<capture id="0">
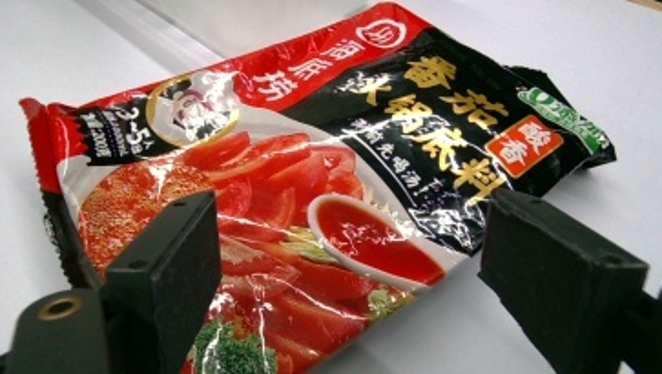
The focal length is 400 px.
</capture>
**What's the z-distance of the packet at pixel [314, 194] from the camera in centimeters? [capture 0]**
14.4 centimeters.

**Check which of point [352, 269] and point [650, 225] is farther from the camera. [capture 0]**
Point [650, 225].

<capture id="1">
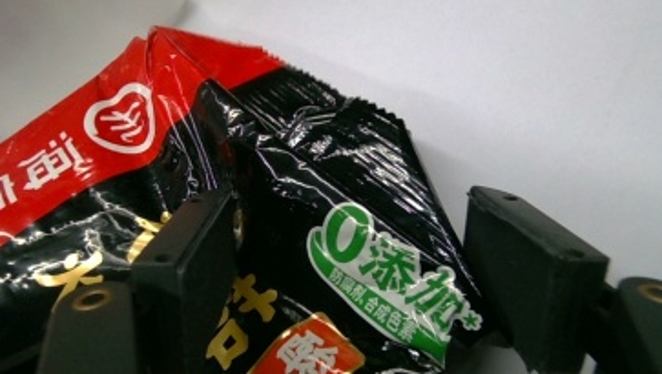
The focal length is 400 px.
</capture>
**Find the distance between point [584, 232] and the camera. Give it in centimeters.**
10.8 centimeters.

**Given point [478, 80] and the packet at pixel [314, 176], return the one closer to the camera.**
The packet at pixel [314, 176].

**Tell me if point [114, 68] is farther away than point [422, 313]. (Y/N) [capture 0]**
Y.

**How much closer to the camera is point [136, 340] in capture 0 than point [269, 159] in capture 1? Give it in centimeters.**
2.3 centimeters.

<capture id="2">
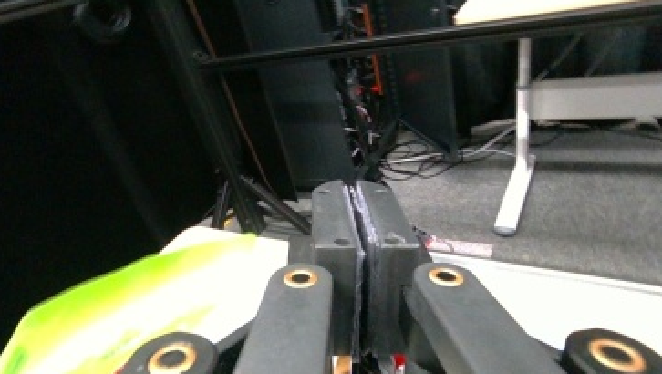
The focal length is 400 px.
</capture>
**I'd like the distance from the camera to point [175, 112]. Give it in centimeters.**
142.5 centimeters.

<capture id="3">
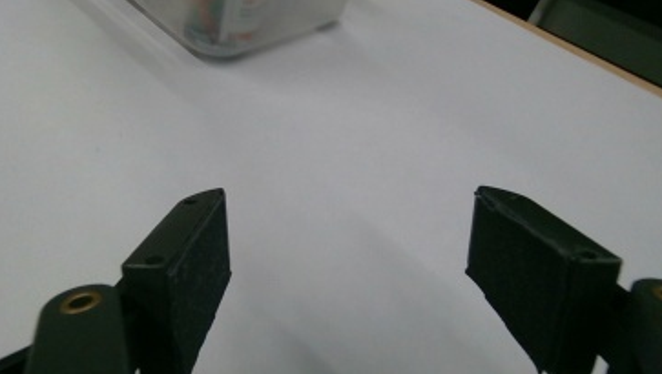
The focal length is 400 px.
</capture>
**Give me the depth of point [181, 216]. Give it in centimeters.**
8.1 centimeters.

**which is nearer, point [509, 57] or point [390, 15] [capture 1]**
Point [509, 57].

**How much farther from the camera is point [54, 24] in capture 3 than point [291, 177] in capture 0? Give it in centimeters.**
8.5 centimeters.

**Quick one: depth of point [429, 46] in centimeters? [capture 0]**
19.0 centimeters.

